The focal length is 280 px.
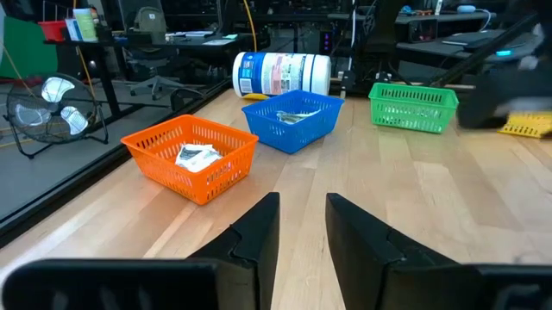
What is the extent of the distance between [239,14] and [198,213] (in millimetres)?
2785

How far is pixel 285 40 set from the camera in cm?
345.0

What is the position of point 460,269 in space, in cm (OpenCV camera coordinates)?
(2.5, 1.5, 3.8)

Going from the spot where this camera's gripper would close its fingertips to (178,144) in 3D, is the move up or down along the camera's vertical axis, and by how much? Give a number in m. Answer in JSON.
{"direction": "up", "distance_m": 0.041}

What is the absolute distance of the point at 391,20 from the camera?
597 millimetres

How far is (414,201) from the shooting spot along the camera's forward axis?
0.340 metres

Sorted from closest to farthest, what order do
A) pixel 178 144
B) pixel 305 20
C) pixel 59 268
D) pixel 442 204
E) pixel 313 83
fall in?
pixel 59 268, pixel 442 204, pixel 178 144, pixel 313 83, pixel 305 20

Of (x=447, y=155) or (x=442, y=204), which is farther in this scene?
(x=447, y=155)

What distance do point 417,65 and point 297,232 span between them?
1.009 meters

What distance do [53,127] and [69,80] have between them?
436 mm

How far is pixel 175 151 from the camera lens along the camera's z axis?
42.9cm

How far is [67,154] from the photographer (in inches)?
92.50

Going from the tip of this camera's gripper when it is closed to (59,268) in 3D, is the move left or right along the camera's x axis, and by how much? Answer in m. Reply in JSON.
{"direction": "left", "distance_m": 0.037}

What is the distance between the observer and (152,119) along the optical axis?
10.009 feet

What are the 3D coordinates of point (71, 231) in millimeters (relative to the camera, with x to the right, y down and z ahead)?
(-221, 78, 295)

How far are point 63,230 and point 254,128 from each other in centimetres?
28.6

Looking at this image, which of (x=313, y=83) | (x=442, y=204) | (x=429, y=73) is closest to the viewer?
(x=442, y=204)

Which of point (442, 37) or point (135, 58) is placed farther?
point (135, 58)

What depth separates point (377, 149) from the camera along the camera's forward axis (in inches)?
18.11

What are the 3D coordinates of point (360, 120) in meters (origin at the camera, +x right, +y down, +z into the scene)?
(0.167, -0.076, 0.566)

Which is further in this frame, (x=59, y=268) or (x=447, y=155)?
(x=447, y=155)

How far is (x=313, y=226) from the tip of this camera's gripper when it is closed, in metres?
0.202

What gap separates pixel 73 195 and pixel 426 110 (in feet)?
1.817

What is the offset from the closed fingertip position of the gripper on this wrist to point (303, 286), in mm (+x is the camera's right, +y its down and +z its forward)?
(11, 90, 128)

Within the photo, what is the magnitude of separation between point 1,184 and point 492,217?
8.953 ft

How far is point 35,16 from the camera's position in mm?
3115

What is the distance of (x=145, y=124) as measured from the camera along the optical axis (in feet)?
9.607
